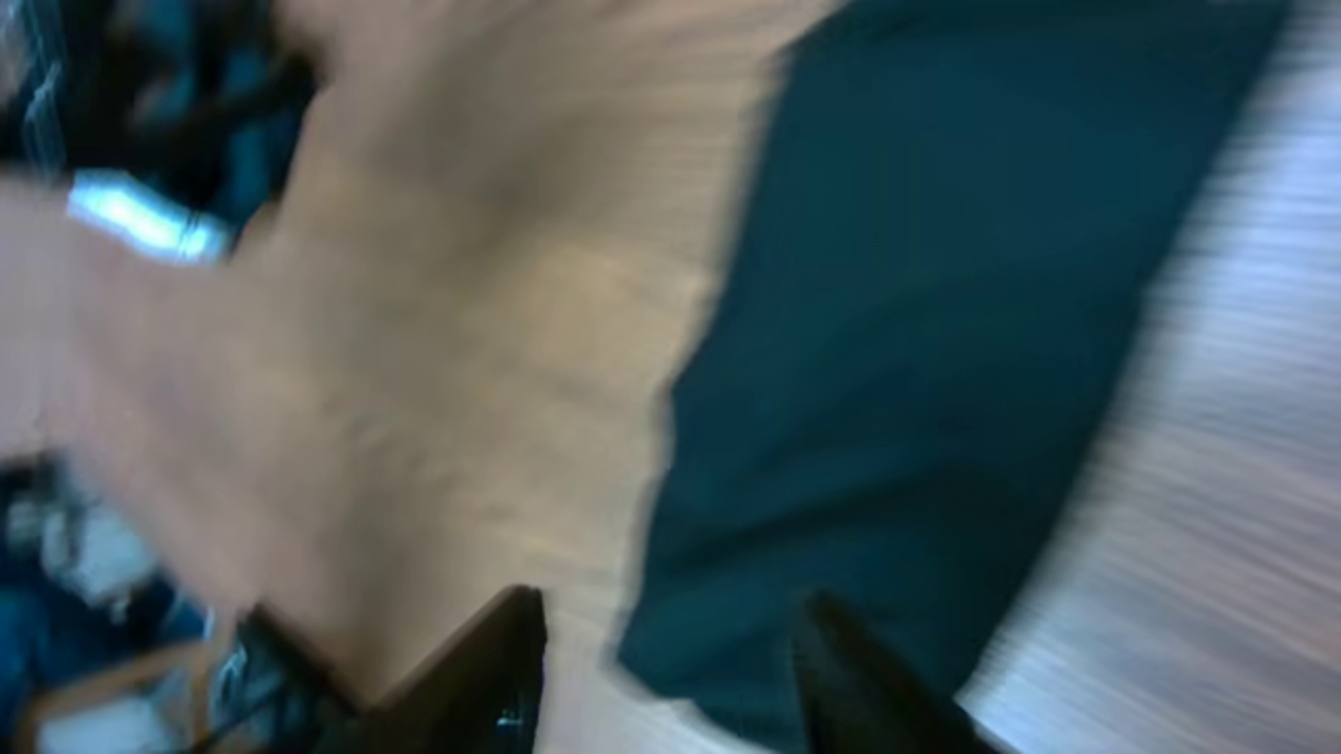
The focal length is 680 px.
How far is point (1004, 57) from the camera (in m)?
0.240
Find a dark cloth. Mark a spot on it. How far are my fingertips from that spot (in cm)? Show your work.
Where the fingertips would meet: pixel (663, 623), depth ≈ 9.5 cm
Dark cloth: pixel (998, 132), depth ≈ 24.3 cm
Ahead = object depth − fingertip depth = 24.3 − 9.5 = 14.8 cm
Right of the fingertips ≈ 12.0 cm
Down from the fingertips ≈ -12.1 cm
Straight-line distance = √(ahead² + right² + down²) = √(14.8² + 12.0² + (-12.1)²) = 22.6 cm
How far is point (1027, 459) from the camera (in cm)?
23.6
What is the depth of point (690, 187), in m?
0.315
